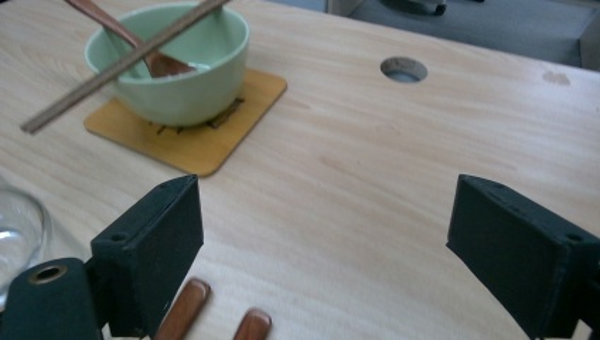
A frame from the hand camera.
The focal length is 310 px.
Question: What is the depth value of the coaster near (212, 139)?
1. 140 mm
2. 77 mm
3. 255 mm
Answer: 3. 255 mm

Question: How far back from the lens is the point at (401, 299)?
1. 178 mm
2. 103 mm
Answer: 1. 178 mm

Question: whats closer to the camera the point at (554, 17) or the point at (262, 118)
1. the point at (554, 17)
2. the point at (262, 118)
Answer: 2. the point at (262, 118)

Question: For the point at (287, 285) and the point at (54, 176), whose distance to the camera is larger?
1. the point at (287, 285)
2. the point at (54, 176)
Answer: 2. the point at (54, 176)

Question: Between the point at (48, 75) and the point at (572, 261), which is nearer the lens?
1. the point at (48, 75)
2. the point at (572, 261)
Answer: 2. the point at (572, 261)

